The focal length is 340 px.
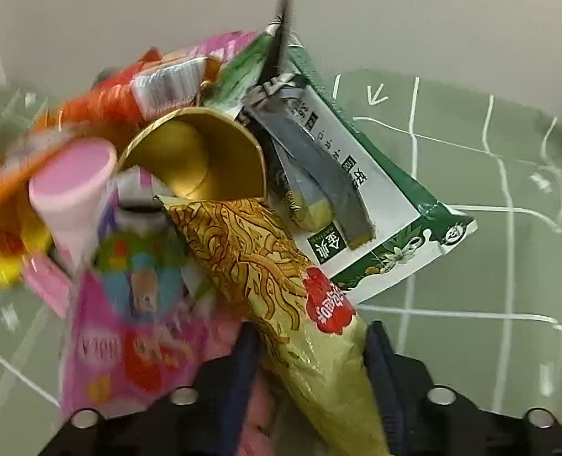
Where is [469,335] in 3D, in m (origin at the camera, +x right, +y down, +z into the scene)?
(0.075, 0.042, 0.116)

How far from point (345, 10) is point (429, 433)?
21.9 cm

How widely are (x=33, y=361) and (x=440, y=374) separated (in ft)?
0.605

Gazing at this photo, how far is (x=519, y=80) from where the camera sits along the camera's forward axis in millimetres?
169

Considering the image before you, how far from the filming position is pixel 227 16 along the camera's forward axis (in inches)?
8.03

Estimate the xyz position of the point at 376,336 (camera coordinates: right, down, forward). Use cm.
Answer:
(2.9, 3.3, 9.9)

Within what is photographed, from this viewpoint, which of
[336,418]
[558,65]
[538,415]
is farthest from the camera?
[558,65]

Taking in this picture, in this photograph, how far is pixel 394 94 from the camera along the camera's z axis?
17.6 cm

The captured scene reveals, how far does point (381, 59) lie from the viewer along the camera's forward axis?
0.644 feet

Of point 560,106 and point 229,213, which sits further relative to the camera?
point 560,106

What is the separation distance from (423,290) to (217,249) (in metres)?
0.082

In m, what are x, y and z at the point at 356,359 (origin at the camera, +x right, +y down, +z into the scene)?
(0.024, 0.042, 0.101)

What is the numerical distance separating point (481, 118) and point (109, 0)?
0.284 meters

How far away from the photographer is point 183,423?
6.6 centimetres

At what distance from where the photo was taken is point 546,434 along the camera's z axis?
0.049 metres

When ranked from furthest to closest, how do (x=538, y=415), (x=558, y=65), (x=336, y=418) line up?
(x=558, y=65)
(x=336, y=418)
(x=538, y=415)

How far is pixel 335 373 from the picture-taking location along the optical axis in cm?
9.9

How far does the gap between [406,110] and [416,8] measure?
7.1 centimetres

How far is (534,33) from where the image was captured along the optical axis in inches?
5.56

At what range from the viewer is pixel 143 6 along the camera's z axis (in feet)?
0.681

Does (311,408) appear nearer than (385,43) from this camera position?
Yes

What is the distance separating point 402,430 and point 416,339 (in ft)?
0.195

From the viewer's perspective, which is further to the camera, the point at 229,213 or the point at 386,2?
the point at 386,2
